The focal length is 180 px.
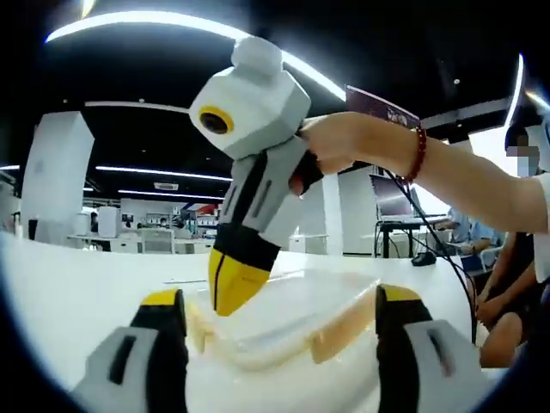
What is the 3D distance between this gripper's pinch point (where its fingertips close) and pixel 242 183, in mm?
74

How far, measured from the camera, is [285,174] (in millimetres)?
109

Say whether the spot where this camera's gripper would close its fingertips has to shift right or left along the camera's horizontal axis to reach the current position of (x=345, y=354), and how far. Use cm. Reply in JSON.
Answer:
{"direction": "right", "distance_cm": 7.1}

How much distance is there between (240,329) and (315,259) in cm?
60.6

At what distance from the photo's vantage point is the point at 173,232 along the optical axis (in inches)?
73.67

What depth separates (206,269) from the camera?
57.1 centimetres

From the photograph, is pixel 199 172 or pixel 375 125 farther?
pixel 199 172

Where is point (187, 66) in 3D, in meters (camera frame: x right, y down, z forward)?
(-1.088, -1.651, 1.475)

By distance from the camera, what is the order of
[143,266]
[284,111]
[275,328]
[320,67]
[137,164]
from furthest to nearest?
1. [137,164]
2. [320,67]
3. [143,266]
4. [275,328]
5. [284,111]

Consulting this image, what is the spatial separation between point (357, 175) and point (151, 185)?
607.1cm

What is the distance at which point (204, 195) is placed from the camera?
17.086ft

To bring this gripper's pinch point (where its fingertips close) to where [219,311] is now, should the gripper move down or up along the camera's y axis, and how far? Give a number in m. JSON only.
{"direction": "down", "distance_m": 0.022}

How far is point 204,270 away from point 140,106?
2.66 m

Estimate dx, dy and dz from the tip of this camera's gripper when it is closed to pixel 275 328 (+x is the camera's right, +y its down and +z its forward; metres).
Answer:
(-0.002, 0.109, 0.073)

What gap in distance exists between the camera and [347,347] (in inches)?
5.65

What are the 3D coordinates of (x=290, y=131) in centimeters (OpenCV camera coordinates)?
(0.7, -4.6, 10.6)

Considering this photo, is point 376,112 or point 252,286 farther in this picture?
point 376,112

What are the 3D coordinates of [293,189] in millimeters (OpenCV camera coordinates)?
(9, -10, 111)

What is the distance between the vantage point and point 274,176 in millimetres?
114

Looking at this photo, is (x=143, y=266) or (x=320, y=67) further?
(x=320, y=67)

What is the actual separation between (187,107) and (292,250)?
280.3cm

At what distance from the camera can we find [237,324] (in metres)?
0.20

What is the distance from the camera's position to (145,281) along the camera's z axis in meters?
0.34

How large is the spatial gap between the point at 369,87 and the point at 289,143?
9.636 feet

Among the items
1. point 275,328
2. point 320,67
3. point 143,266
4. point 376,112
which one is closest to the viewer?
point 275,328

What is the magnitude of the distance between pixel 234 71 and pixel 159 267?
0.67m

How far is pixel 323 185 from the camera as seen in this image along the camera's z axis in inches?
162.17
